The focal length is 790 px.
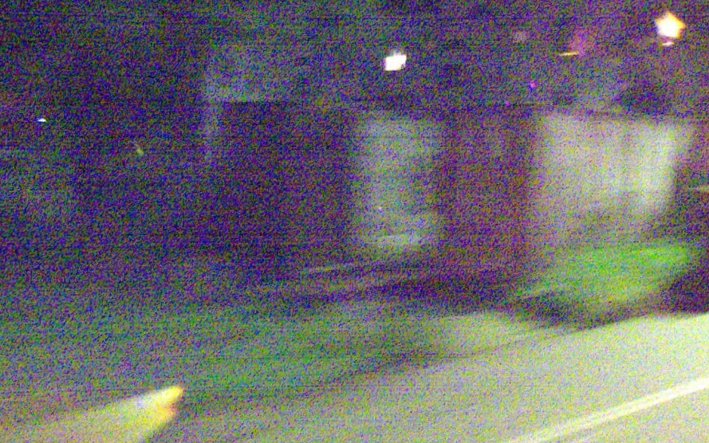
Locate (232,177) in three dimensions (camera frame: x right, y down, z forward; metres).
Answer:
(-1.58, -0.58, 10.63)

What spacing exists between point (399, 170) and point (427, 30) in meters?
22.9

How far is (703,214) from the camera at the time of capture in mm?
7718

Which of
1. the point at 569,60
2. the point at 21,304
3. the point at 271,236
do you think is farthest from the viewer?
the point at 569,60

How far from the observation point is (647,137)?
29.3 feet

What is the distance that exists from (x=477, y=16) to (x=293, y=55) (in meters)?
11.5

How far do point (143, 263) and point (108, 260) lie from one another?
436 mm

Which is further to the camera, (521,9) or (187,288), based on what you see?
(521,9)

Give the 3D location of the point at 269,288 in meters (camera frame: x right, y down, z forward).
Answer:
(-0.86, 0.66, 8.43)

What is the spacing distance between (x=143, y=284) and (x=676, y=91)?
66.3ft

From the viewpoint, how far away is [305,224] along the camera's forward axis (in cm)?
909

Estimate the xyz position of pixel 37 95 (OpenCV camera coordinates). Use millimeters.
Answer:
(-4874, -1899, 12623)

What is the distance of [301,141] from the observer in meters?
9.04

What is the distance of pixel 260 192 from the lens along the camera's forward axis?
9.77 m

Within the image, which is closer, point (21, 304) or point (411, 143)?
point (21, 304)

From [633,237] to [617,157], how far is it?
35.9 inches

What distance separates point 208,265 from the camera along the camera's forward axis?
990cm

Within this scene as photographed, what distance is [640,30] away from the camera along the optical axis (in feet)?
80.3

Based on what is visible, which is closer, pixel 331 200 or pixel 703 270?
pixel 703 270

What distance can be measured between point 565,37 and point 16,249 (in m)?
21.2

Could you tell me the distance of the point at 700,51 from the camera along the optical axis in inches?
817

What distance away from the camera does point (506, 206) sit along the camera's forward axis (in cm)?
794

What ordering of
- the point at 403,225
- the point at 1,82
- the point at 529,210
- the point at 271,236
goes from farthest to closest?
the point at 1,82, the point at 271,236, the point at 403,225, the point at 529,210
